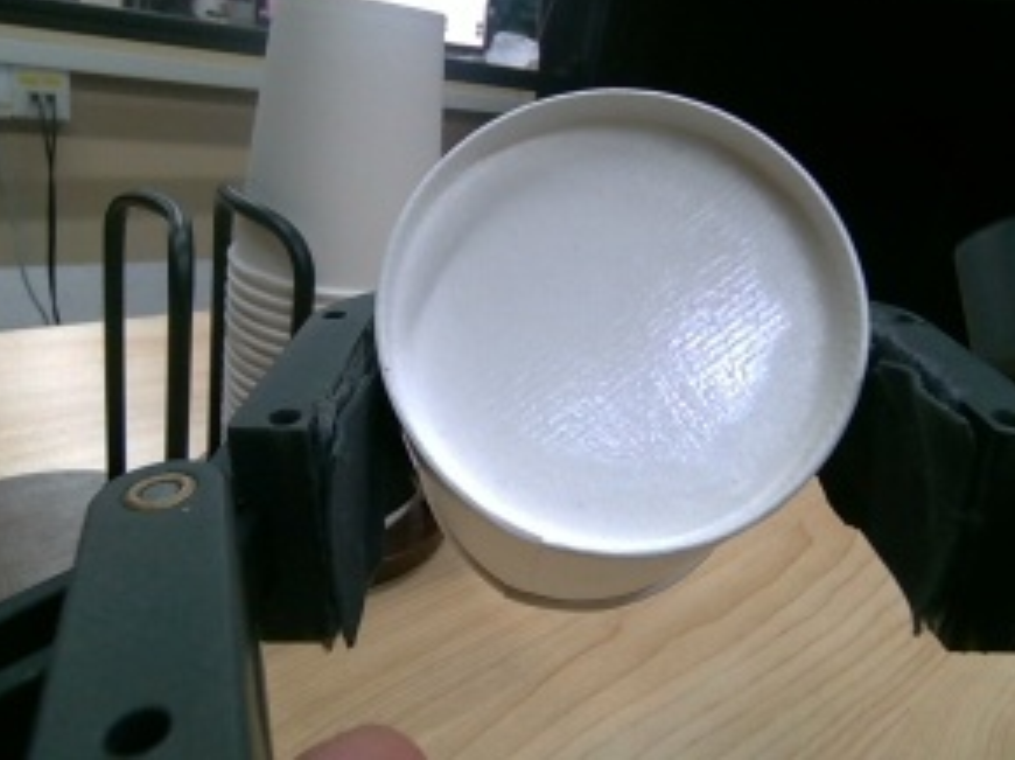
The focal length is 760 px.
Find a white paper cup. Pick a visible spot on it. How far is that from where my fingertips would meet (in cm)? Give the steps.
Where the fingertips would meet: at (599, 353), depth ≈ 11.2 cm
White paper cup: at (621, 292), depth ≈ 9.5 cm
Ahead = object depth − fingertip depth = 9.5 − 11.2 = -1.7 cm
Right of the fingertips ≈ 0.1 cm
Down from the fingertips ≈ -0.8 cm
Straight-line distance = √(ahead² + right² + down²) = √((-1.7)² + 0.1² + (-0.8)²) = 1.9 cm
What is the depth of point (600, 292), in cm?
9.5
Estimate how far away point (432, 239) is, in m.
0.10
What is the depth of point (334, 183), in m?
0.24
